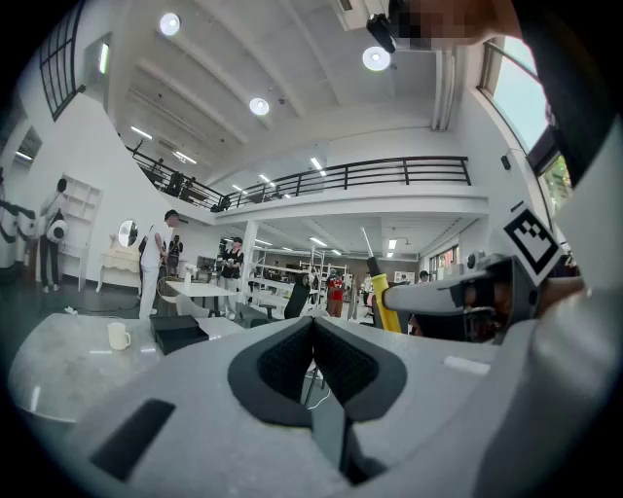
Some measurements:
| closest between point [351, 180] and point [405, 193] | Point [405, 193]. |
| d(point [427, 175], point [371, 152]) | 1.57m. |
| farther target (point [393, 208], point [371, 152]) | Point [371, 152]. |
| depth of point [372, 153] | 3.37m. |
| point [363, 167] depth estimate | 3.29m. |
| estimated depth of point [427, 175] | 2.61m. |
